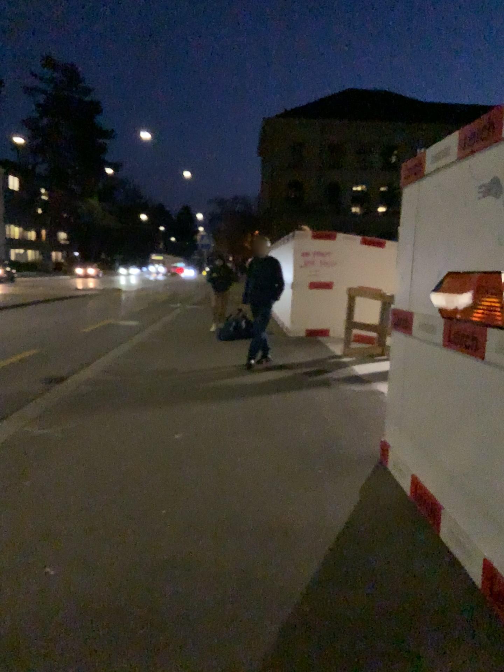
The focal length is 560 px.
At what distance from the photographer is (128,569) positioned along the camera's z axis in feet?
8.30

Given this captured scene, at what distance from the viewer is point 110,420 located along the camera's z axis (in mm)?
4961

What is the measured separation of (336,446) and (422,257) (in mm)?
1648

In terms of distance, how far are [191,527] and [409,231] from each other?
216 centimetres

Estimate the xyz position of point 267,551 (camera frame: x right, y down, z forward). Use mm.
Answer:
(81, 1072, 2719)

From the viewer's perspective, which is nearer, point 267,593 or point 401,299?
point 267,593

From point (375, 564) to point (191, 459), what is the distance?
1.70 meters

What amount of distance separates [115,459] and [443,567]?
7.50 ft

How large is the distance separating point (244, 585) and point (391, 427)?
1661mm

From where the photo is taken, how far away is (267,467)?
387 centimetres

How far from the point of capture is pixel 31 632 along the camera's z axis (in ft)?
6.86

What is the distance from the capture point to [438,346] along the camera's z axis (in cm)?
296

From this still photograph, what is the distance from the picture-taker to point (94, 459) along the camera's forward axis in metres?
3.95

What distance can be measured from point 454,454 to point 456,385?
343mm

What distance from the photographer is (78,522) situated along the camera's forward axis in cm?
299

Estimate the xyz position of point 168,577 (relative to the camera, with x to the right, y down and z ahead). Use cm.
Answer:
(-36, 109, 247)

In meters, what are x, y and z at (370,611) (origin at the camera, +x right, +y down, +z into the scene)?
(0.48, 1.14, 2.28)

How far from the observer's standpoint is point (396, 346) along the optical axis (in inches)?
145

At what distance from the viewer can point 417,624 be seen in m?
2.20
